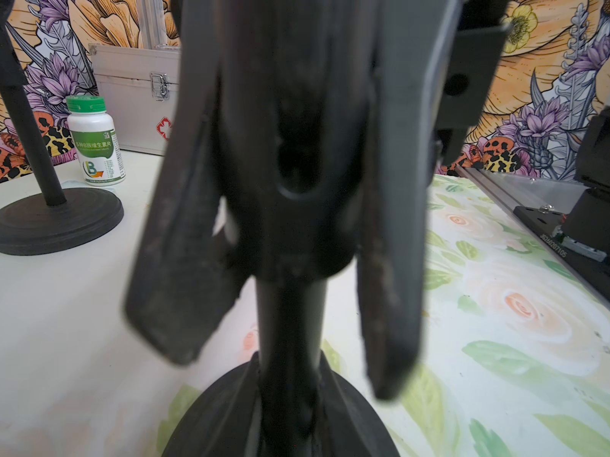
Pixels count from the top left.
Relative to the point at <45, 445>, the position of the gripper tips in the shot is higher.
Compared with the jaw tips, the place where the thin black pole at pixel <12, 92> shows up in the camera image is higher.
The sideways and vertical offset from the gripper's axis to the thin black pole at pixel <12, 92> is 24 cm to the left and 8 cm up.
